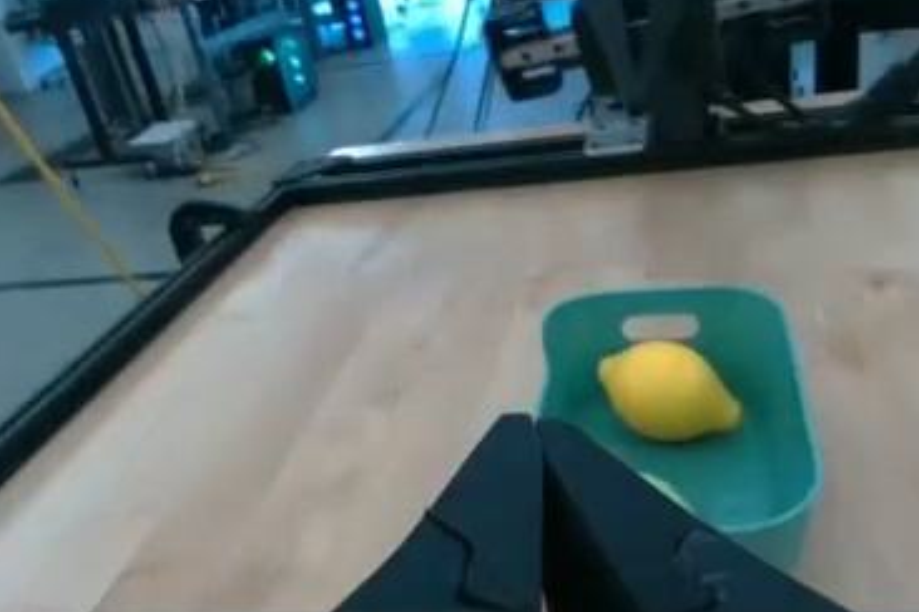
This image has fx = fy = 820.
Would the yellow lemon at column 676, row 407 appear on the left or right if this photo were shown unmirrored? Answer in JSON.

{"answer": "right"}

If you guide a person sharing the camera's view toward the teal tupperware by clock directions, with 12 straight ahead, is it closer to 9 o'clock or 3 o'clock? Answer in JSON.

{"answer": "3 o'clock"}

